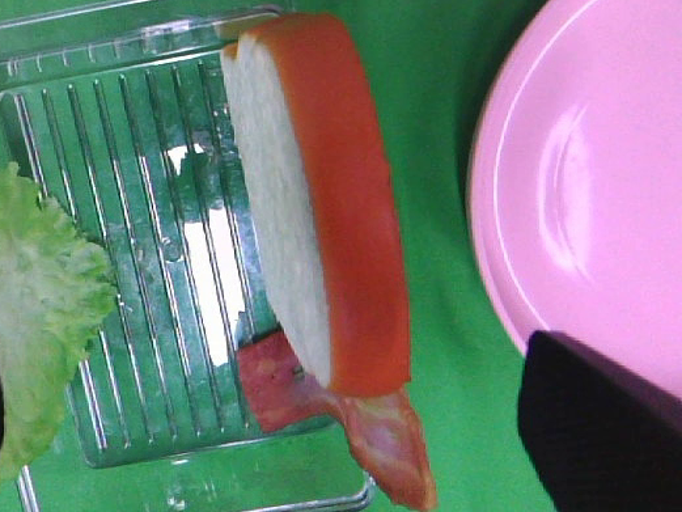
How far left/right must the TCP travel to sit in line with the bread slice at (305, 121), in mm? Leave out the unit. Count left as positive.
-10
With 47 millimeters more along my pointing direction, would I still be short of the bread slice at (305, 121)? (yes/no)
no
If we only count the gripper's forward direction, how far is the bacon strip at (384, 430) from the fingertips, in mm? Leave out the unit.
65
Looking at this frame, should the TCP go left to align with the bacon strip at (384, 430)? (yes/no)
no
